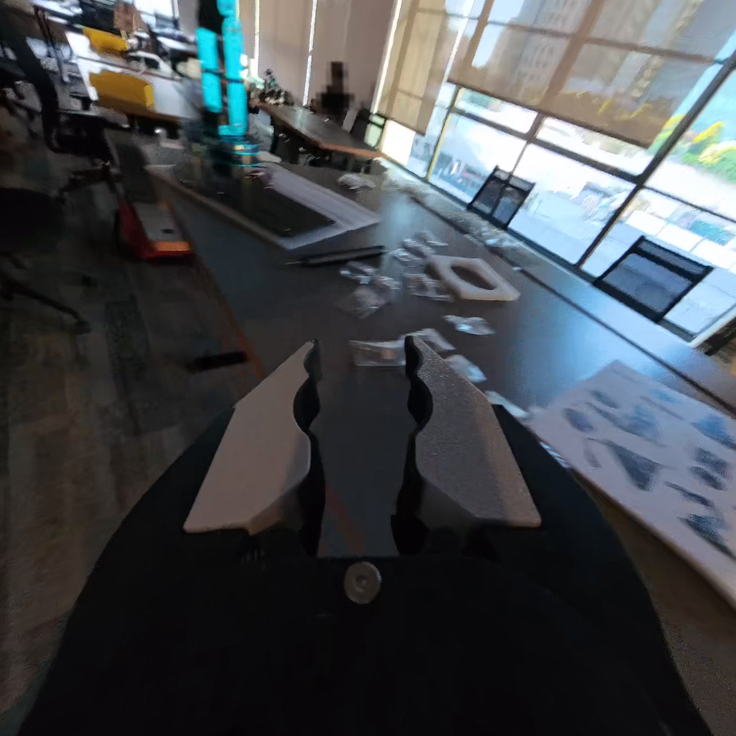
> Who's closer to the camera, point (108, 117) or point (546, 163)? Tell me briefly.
point (108, 117)
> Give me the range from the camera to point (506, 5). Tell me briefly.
Its depth is about 3.16 meters.
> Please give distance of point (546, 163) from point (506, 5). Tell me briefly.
About 1.62 meters.
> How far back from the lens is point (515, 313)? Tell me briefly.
Around 0.49 meters.
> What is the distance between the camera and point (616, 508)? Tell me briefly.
Around 0.27 meters.
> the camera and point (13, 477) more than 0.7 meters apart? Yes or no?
yes
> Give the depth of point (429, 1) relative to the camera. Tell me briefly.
3.72 meters, roughly.
